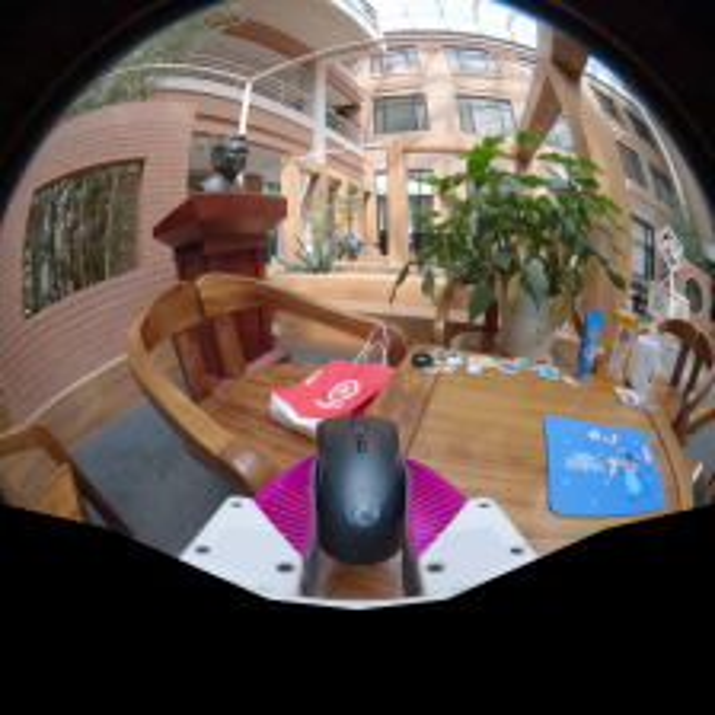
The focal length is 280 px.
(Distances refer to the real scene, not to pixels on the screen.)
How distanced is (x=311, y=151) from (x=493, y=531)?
24.664 feet

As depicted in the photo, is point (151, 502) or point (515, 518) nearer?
point (515, 518)

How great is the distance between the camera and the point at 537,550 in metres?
0.18

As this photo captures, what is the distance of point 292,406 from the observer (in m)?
0.62

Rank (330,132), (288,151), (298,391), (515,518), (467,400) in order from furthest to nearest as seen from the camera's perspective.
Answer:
1. (330,132)
2. (288,151)
3. (298,391)
4. (467,400)
5. (515,518)

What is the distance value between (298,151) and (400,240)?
11.605 ft

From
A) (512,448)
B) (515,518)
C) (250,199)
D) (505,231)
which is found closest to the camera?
(515,518)

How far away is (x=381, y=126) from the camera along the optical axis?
5.93m

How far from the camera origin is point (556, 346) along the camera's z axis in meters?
1.35

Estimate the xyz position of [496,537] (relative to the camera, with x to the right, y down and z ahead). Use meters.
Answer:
(0.048, 0.062, 0.072)

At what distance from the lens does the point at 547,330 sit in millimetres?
841

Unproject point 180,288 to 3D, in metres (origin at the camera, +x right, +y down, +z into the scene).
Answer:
(-0.532, -0.203, 0.695)

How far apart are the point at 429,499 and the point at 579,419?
43.0 centimetres

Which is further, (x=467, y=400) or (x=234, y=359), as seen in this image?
(x=234, y=359)

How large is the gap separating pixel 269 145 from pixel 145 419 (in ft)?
19.00

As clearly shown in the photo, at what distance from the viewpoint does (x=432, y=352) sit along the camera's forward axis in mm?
618

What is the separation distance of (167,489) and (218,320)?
0.72 meters

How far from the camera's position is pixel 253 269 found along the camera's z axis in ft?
4.86

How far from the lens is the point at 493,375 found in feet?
1.70

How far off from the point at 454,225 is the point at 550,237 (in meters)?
0.44

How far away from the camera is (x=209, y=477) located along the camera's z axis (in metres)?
0.93

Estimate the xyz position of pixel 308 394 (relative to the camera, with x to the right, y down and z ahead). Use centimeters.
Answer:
(-13.1, 9.8, 72.2)

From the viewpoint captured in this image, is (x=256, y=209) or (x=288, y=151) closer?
(x=256, y=209)
